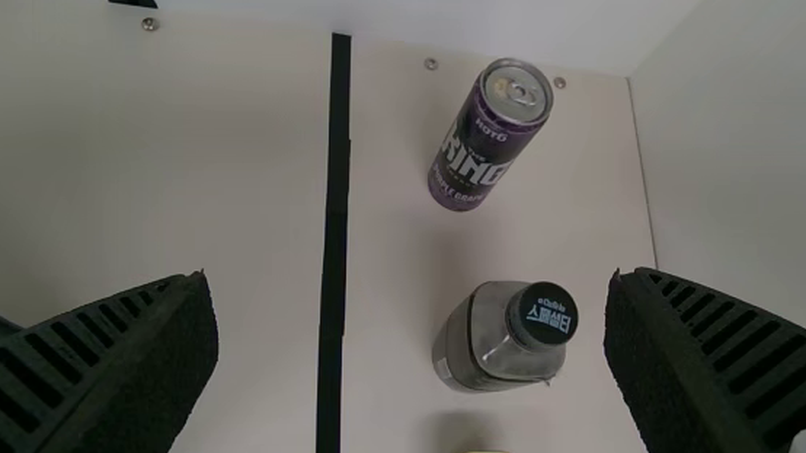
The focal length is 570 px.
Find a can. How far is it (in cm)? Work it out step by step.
Location: (507, 108)
Edge pixels: (455, 118), (519, 153)
Apparent size = √((519 - 455)² + (153 - 118)²) = 73 px
Actual size ≈ 5.4 cm
Distance = focal length · actual size / apparent size = 570 · 5.4 / 73 = 42.2 cm
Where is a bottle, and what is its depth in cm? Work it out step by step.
Location: (507, 334)
Edge pixels: (505, 281), (505, 388)
Apparent size = 388 - 281 = 107 px
Actual size ≈ 6.9 cm
Distance = focal length · actual size / apparent size = 570 · 6.9 / 107 = 36.8 cm
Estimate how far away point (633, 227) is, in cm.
57.1
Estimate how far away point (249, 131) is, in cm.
49.5
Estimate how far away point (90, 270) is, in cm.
42.5
